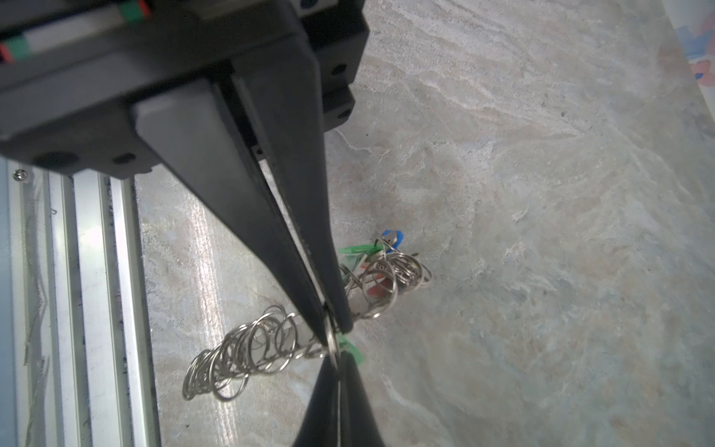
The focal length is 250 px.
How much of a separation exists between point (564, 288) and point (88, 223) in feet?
1.546

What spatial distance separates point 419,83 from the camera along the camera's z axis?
0.941 ft

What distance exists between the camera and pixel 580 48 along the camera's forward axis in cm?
32.3

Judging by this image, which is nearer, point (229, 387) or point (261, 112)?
point (261, 112)

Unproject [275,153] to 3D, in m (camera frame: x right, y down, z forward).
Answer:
(-0.016, -0.017, 0.065)

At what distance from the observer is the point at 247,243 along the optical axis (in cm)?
6.8

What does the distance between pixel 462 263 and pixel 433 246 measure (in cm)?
3.4

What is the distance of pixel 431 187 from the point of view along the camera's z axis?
0.877 feet

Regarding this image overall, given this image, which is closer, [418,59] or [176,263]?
[176,263]

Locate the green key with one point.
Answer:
(350, 349)

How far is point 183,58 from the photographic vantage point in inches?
2.20

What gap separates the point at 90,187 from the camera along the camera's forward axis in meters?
0.231

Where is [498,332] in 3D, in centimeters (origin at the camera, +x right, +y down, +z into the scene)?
(16.1, 10.3, 25.1)

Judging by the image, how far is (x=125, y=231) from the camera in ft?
0.748

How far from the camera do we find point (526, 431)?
23.9 cm

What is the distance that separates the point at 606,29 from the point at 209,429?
0.623m

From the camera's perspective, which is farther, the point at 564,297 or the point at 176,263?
the point at 564,297

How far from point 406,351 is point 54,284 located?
313mm
